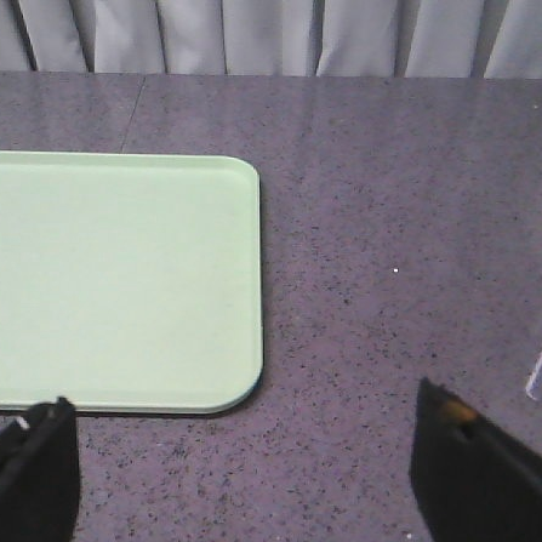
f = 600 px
I need to move sideways to line up with the tray seen at x=17, y=279, and the move is 15.4 cm left.
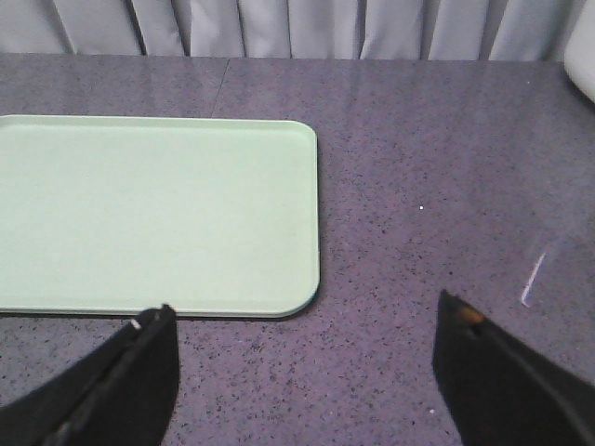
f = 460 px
I need to move sideways to line up with the tray seen at x=131, y=214, and the move is 15.5 cm left.
